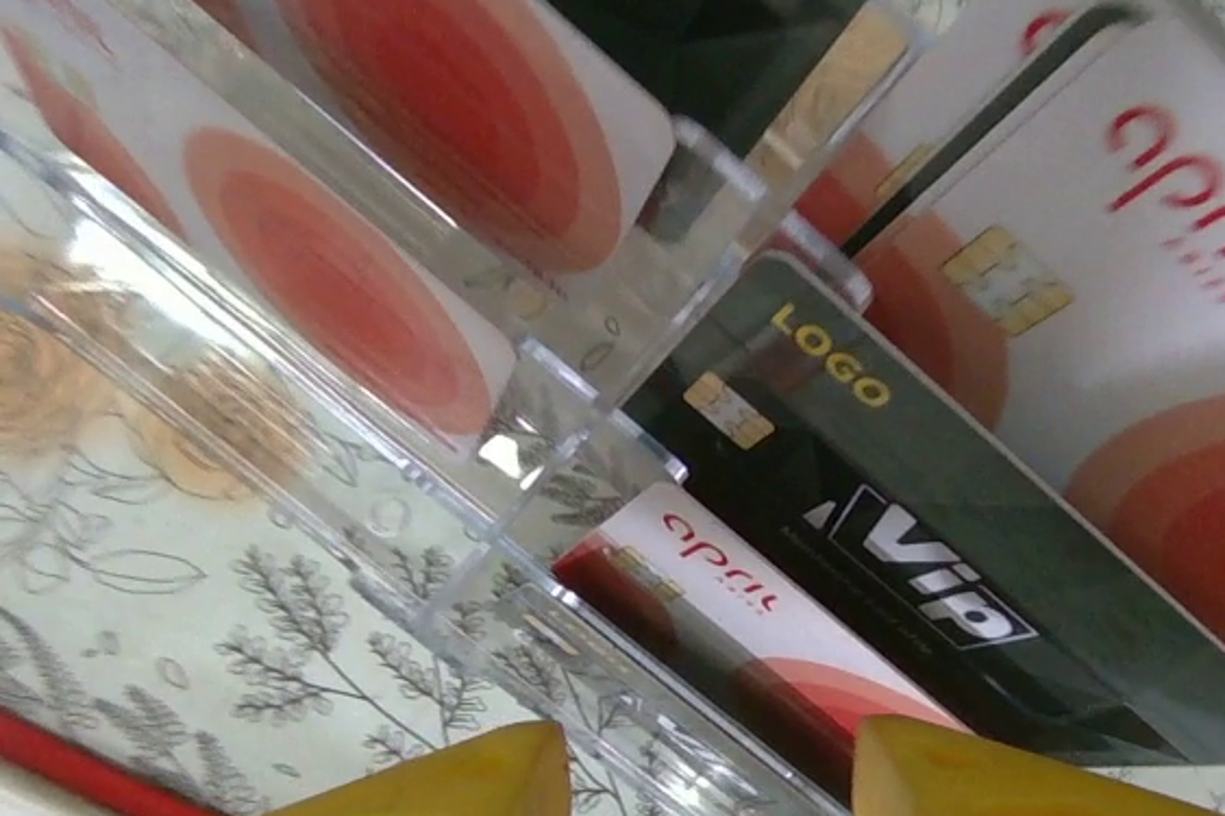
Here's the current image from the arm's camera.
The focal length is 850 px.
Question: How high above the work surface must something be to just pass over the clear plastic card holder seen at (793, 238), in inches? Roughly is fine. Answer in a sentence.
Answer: The top of the clear plastic card holder seen at (793, 238) is 3 inches above the work surface.

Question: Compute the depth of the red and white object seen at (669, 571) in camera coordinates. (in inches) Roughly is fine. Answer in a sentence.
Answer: The z-distance from the camera to the red and white object seen at (669, 571) is 5 inches.

